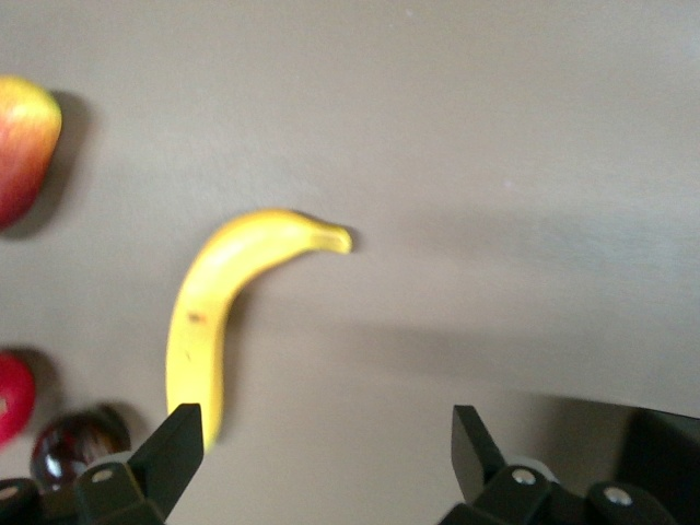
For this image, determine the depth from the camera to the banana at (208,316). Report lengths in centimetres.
Maybe 27.1 cm.
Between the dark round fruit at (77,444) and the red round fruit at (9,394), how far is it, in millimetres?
Approximately 61 mm.
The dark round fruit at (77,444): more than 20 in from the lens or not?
Nope.
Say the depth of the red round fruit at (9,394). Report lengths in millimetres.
That's 287 mm.
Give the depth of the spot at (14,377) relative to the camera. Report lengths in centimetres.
Approximately 29.6 cm.
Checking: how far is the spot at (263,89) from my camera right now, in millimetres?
Around 287 mm.
